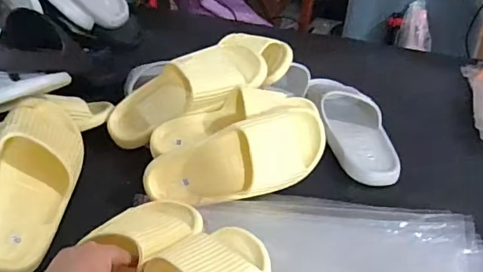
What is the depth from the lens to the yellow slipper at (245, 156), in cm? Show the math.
Edge pixels: (147, 197), (324, 128)
Actual span across the view ≈ 25.0 cm
Apparent span = √((324 - 147)² + (197 - 128)²) = 190 px
Focal length ≈ 450 px
Depth = focal length × actual span / apparent span = 450 × 25.0 / 190 = 59.2 cm
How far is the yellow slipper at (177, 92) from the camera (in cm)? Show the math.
Edge pixels: (107, 130), (255, 53)
Actual span across the view ≈ 24.9 cm
Apparent span = √((255 - 107)² + (130 - 53)²) = 167 px
Depth = focal length × actual span / apparent span = 450 × 24.9 / 167 = 67.1 cm
